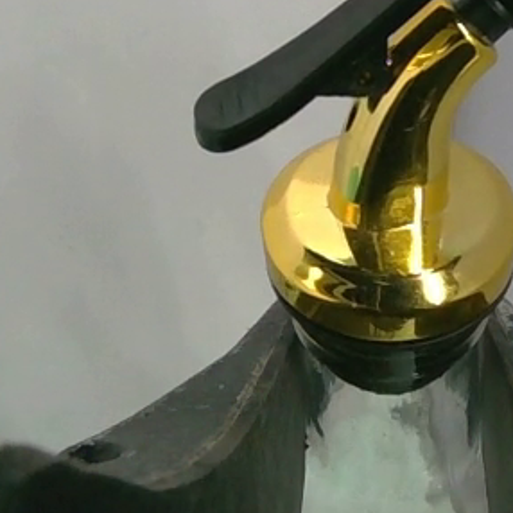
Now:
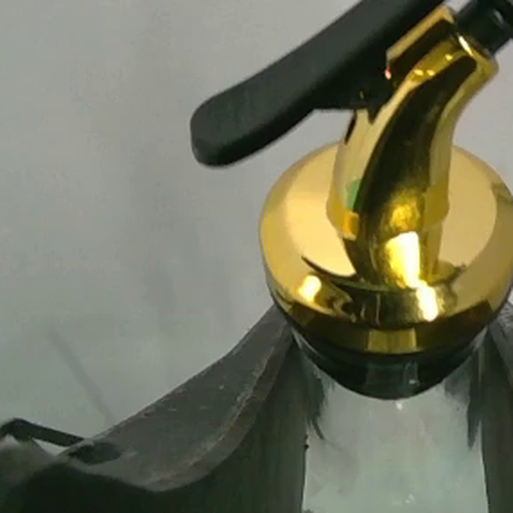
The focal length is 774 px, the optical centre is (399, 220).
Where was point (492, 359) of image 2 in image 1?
on the gripper
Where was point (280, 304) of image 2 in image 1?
on the gripper
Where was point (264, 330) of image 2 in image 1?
on the gripper
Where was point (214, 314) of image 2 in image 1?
out of view
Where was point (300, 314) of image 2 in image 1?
on the gripper
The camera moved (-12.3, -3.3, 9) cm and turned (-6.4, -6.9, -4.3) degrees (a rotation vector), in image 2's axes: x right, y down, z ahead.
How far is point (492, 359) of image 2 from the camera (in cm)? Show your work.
Match in image 1: it moves with the camera, so can't triangulate
Estimated depth: about 11.6 cm
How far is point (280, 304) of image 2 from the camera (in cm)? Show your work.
Match in image 1: it moves with the camera, so can't triangulate
Estimated depth: about 10.3 cm
